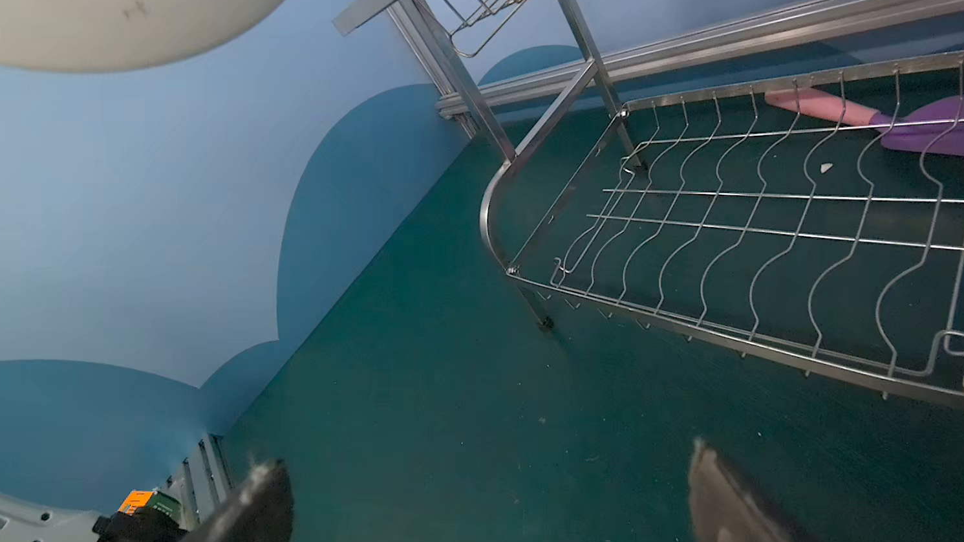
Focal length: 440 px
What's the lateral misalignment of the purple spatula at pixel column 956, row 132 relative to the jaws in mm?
right by 366 millimeters
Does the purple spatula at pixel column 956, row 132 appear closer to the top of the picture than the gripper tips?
yes
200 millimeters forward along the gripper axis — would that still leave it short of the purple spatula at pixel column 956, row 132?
yes
